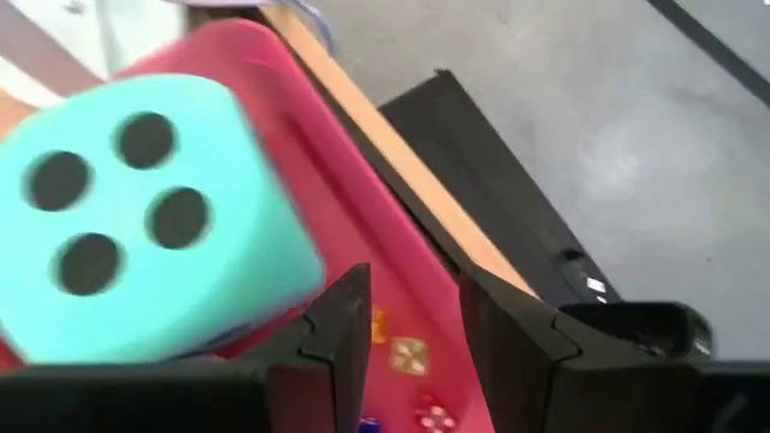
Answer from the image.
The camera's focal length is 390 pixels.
Which way should the end effector shift to line up with the red tray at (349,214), left or right?
=> left
